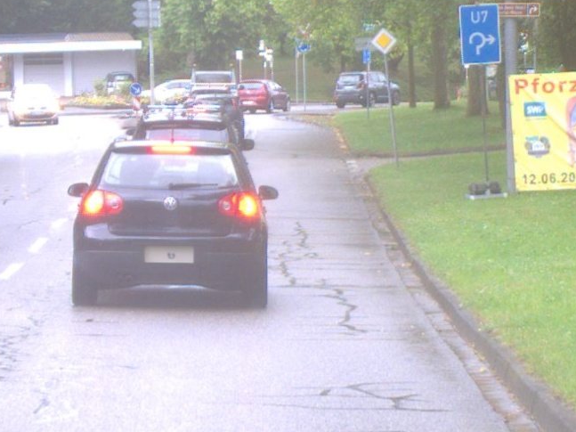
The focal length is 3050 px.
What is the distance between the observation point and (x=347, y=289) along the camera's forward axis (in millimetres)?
28997

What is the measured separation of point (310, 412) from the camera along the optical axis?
16.9 meters

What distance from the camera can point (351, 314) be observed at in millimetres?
25383

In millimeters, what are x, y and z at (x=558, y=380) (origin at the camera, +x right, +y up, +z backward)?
(1558, -941, -17617)

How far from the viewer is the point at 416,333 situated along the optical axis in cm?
2322

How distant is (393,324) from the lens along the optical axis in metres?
24.3

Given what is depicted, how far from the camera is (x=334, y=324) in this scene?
24.2 meters

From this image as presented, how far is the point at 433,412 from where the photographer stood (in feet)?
56.0

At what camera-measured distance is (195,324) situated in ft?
78.1

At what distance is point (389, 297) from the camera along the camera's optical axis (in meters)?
27.6

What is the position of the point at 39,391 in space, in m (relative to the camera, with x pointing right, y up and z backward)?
(-1.46, -1.02, -17.93)
